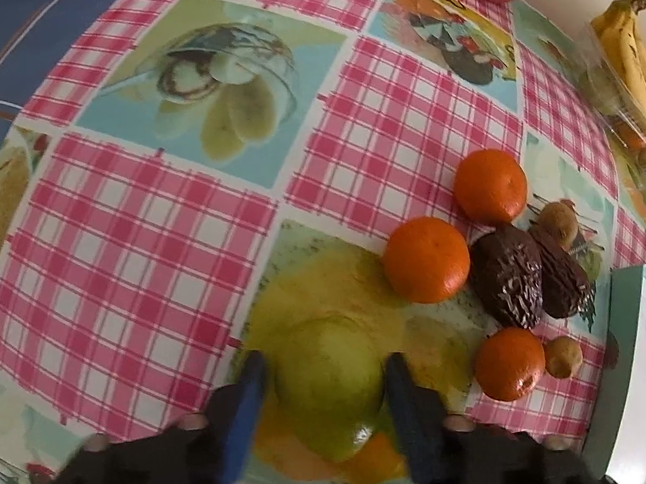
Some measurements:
required jaw opening for the green fruit at 326,363: 0.04 metres
range to the green fruit at 326,363: 0.10 metres
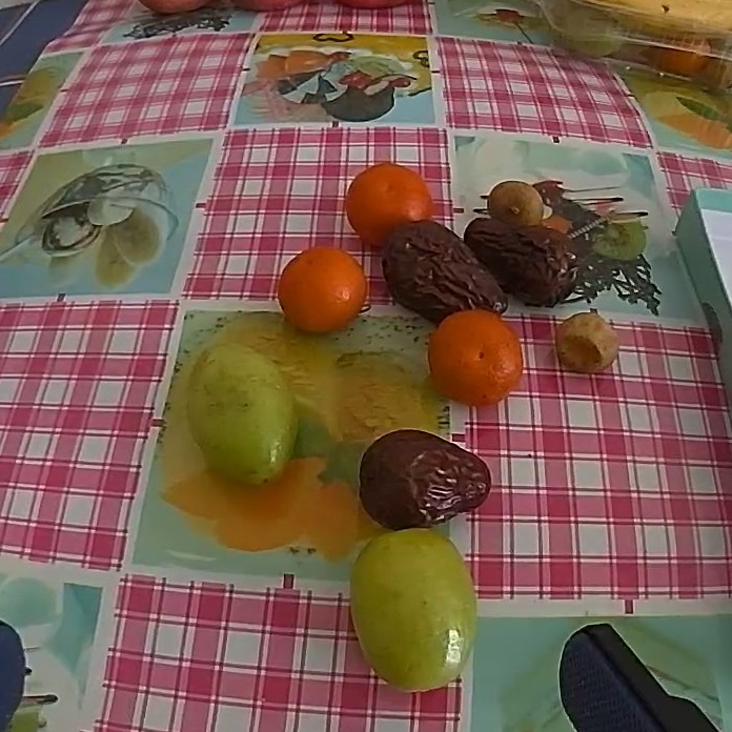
range to the green fruit at 412,588: 0.18 metres
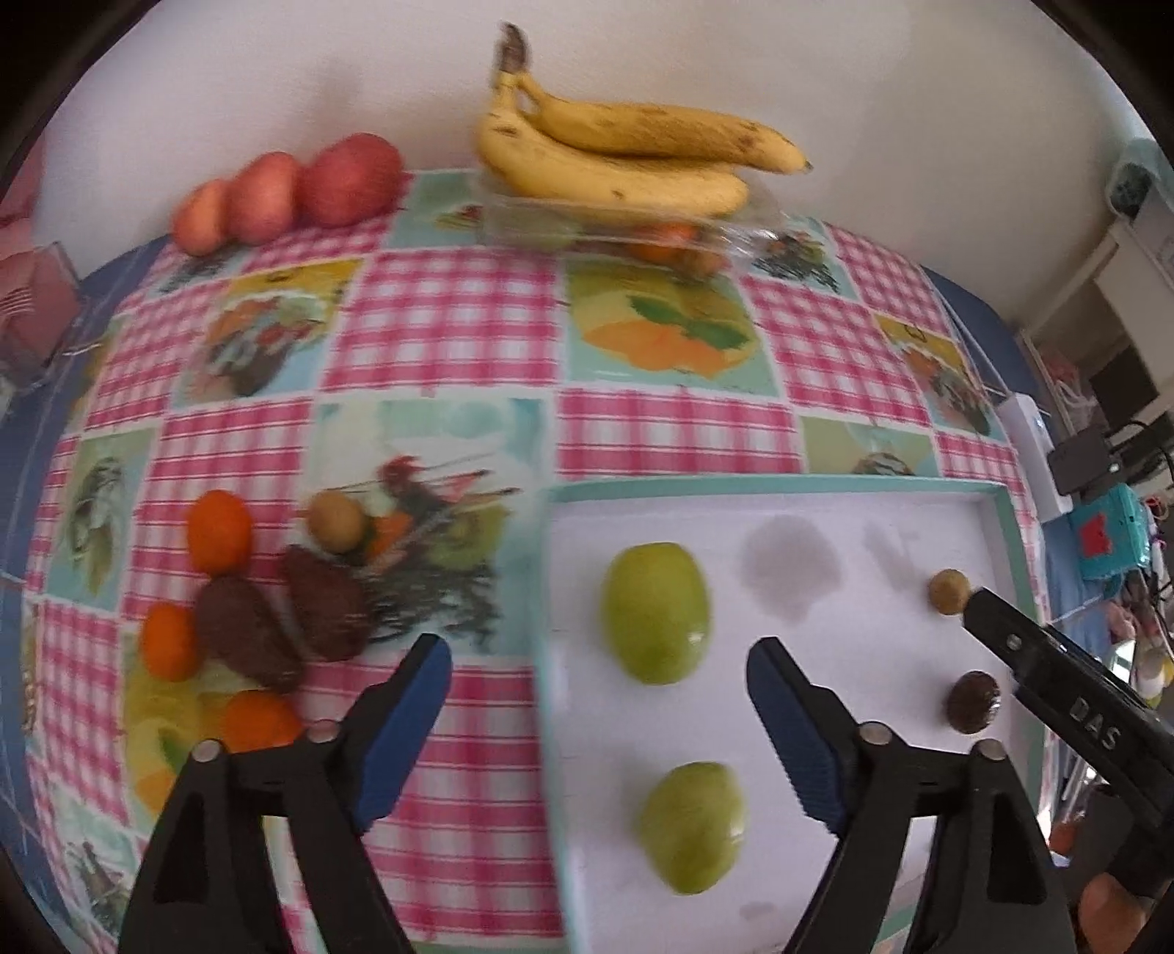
range to the green apple at 654,588: 0.15 metres
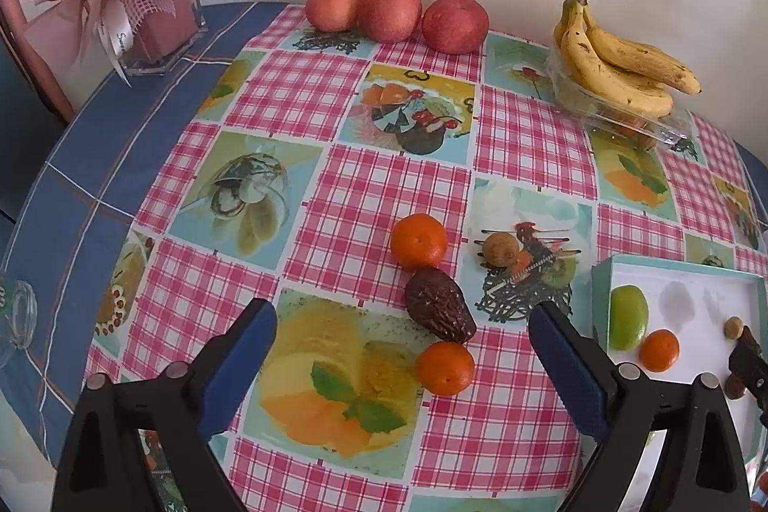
range to the dark brown wrinkled fruit at 436,305: 0.19 metres
